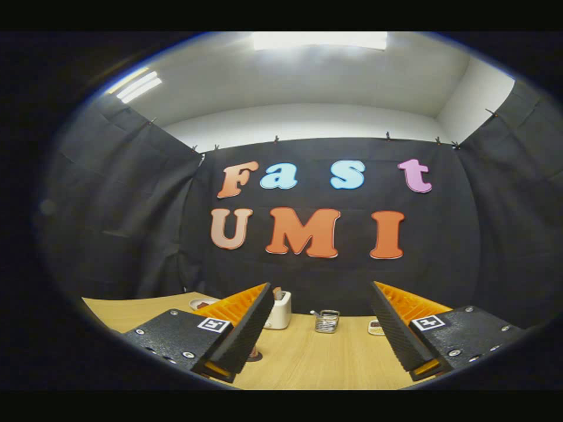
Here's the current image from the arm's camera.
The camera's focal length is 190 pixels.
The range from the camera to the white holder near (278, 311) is 0.670m.
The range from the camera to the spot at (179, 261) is 1.129m.
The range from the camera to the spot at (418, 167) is 0.948m.
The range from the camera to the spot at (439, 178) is 0.883m.
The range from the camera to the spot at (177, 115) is 2.099m.
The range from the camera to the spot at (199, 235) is 1.246m.
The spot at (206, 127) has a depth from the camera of 1.948m.
